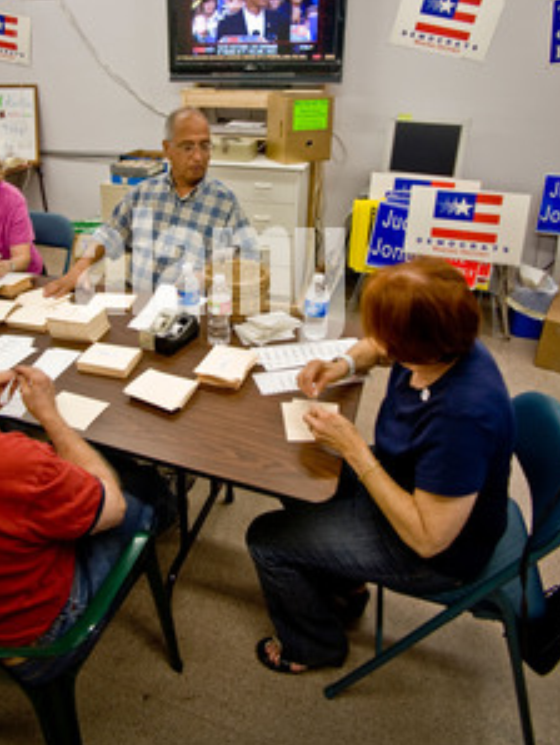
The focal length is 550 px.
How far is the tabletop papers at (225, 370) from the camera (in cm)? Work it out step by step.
Edge pixels: (194, 369), (254, 368)
Actual span ≈ 16.3 cm
Span in the image = √((254 − 194)² + (369 − 368)²) = 60 px
Depth = focal length × actual span ÷ span in the image = 550 × 16.3 ÷ 60 = 149.4 cm
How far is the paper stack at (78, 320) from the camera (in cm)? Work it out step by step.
Edge pixels: (46, 321), (110, 325)
Actual span ≈ 19.6 cm
Span in the image = √((110 − 46)² + (325 − 321)²) = 64 px
Depth = focal length × actual span ÷ span in the image = 550 × 19.6 ÷ 64 = 168.4 cm
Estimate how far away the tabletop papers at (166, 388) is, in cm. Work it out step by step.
Edge pixels: (128, 383), (190, 399)
Actual span ≈ 16.7 cm
Span in the image = √((190 − 128)² + (399 − 383)²) = 64 px
Depth = focal length × actual span ÷ span in the image = 550 × 16.7 ÷ 64 = 143.5 cm
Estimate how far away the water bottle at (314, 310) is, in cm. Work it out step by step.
Edge pixels: (319, 272), (313, 340)
Actual span ≈ 21.3 cm
Span in the image = √((319 − 313)² + (340 − 272)²) = 68 px
Depth = focal length × actual span ÷ span in the image = 550 × 21.3 ÷ 68 = 172.3 cm
